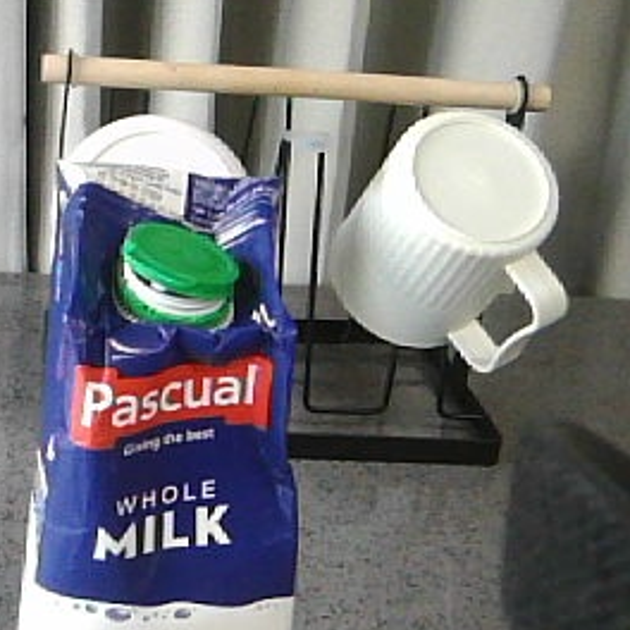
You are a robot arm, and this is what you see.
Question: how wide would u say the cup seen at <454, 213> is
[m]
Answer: around 0.101 m

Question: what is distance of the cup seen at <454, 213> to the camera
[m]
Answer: around 0.505 m

